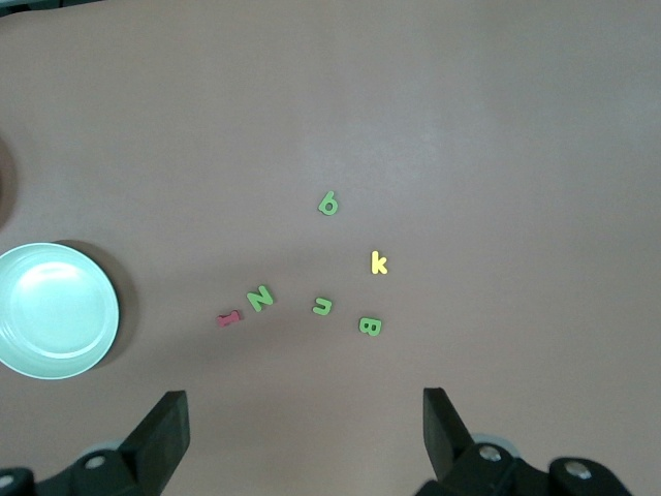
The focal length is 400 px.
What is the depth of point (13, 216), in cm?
57.2
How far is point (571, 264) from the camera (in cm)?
59.9
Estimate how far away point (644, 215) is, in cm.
59.3
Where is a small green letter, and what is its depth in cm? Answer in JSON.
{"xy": [328, 204], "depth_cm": 57.9}
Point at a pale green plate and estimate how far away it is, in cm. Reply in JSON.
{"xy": [58, 300], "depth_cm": 58.2}
